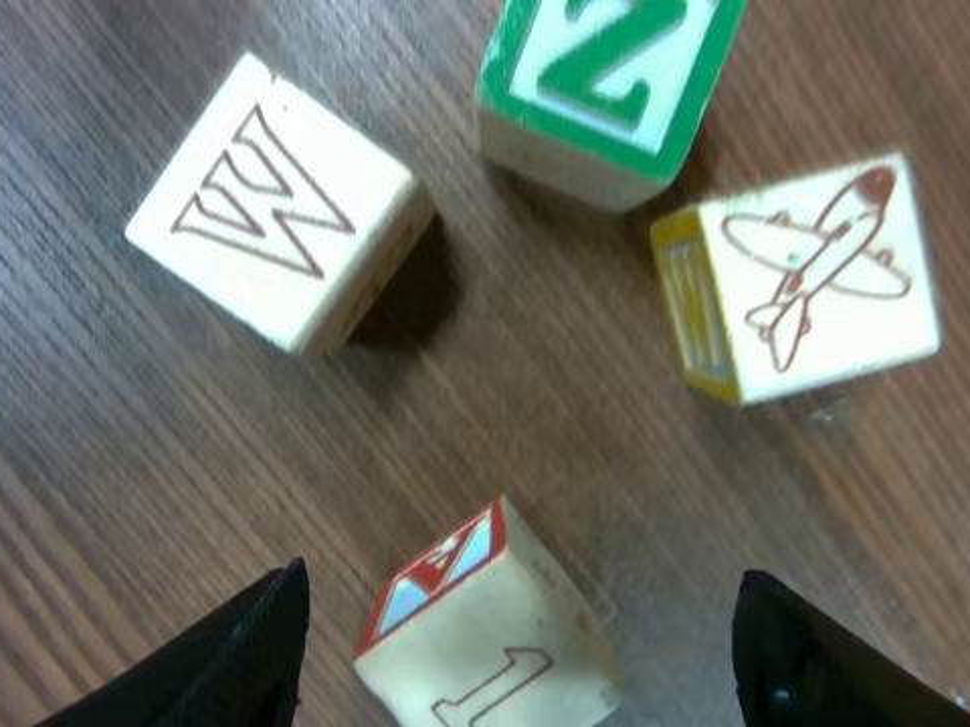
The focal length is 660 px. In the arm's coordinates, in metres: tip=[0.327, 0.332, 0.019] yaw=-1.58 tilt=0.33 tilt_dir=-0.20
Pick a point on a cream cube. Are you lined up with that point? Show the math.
Cream cube: pixel (281, 219)
Where the gripper would land: (519, 600)
Offset right in the picture ≈ -0.033 m
Offset up in the picture ≈ 0.055 m
Picture right, in the arm's axes = (cos(yaw), sin(yaw)) = (cos(-1.58), sin(-1.58)) = (-0.009, -1.000)
Picture up, in the arm's axes = (-sin(yaw), cos(yaw)) = (1.000, -0.009)
Move = offset right * picture right + offset up * picture up = -0.033 * (-0.009, -1.000) + 0.055 * (1.000, -0.009) = (0.055, 0.033) m
New position = tip + move = (0.327, 0.332) + (0.055, 0.033) = (0.382, 0.365) m
Distance to move = sqrt(0.055^2 + 0.033^2) = 0.064 m
Lined up (within 0.02 m)? 0.064 >= 0.02, so no
